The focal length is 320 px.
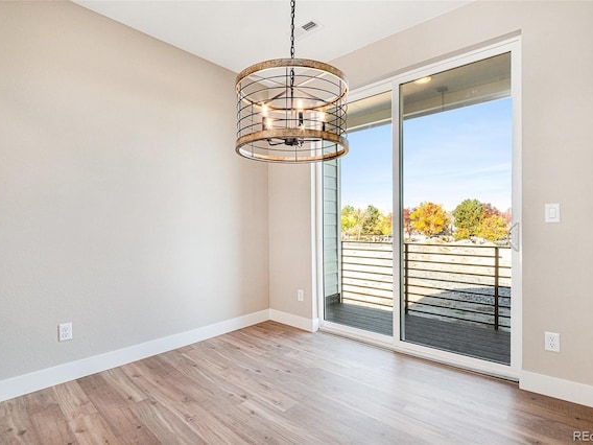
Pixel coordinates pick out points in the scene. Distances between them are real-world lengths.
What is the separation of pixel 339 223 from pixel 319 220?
0.22 metres

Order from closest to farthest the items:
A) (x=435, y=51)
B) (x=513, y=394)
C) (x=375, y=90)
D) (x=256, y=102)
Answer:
(x=256, y=102), (x=513, y=394), (x=435, y=51), (x=375, y=90)

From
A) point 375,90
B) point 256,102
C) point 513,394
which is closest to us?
point 256,102

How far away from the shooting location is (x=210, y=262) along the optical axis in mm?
3383

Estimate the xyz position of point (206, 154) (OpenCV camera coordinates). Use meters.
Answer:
(-0.92, -0.70, 3.34)

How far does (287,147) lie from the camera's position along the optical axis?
4.04m

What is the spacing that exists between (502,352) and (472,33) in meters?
2.47

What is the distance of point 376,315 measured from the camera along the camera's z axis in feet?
11.1

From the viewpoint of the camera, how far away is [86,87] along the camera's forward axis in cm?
256

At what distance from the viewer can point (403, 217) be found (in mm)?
2895

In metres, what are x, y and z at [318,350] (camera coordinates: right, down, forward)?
(0.21, 1.17, 2.97)

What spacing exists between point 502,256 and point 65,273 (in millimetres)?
3286

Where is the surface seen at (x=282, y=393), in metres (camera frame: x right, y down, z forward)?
(-0.09, 1.18, 2.24)

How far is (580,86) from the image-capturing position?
1982 millimetres

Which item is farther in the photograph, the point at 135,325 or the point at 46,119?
the point at 135,325

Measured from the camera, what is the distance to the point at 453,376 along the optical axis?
239 cm

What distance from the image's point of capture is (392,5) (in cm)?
245

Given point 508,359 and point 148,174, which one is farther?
point 148,174

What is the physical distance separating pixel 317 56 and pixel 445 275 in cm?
243

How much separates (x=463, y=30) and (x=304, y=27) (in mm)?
1249

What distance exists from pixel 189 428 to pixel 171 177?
208 cm

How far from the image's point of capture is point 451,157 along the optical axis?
263 cm

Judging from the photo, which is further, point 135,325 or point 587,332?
point 135,325
